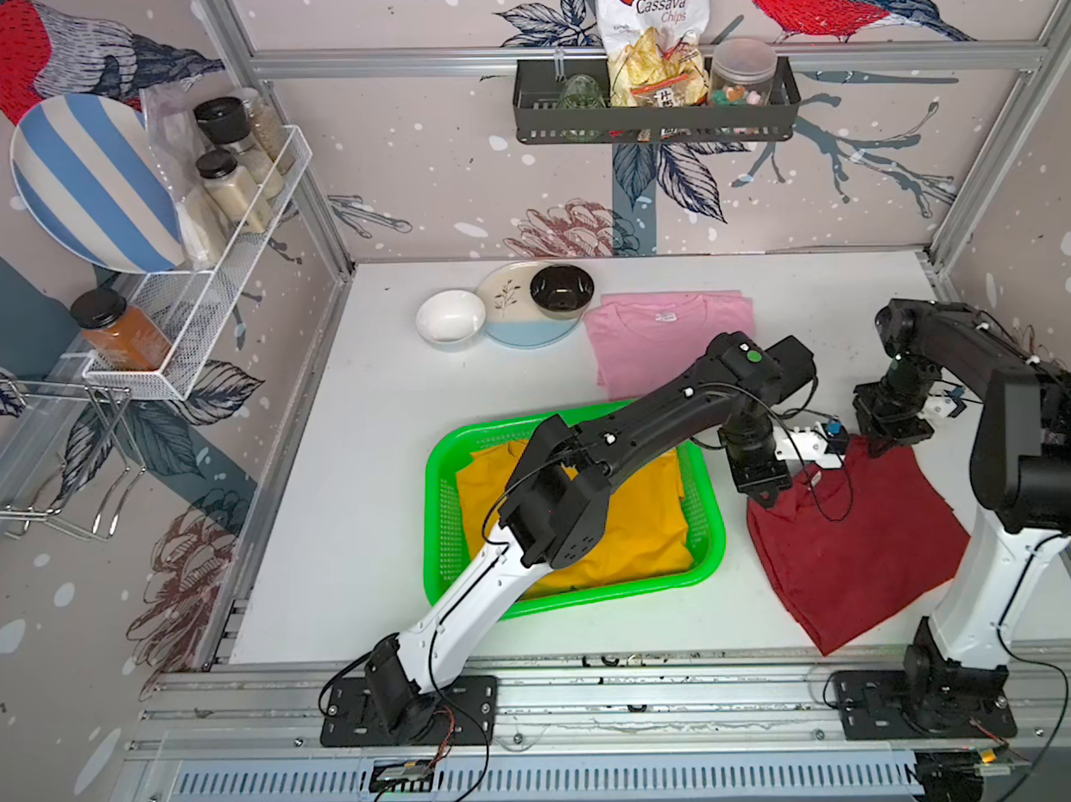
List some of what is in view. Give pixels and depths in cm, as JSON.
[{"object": "clear candy container", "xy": [745, 68], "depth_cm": 83.2}, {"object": "black bowl", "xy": [562, 290], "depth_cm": 114.6}, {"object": "green jar on shelf", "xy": [582, 89], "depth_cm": 92.0}]
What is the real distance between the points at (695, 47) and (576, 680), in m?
0.857
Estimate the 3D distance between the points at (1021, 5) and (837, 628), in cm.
91.1
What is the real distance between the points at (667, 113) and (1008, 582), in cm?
65.7
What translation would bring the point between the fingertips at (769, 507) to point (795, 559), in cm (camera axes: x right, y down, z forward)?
3.7, 7.3, 1.0
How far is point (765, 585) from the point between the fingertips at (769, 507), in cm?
10.8
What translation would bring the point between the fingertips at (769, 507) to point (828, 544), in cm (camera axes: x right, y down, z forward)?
9.1, 6.2, 3.3
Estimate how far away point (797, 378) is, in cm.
74.5
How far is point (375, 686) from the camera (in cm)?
65.5
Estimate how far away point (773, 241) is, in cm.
126.9
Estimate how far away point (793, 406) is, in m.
0.766
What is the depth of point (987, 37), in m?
0.958
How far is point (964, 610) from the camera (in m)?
0.623
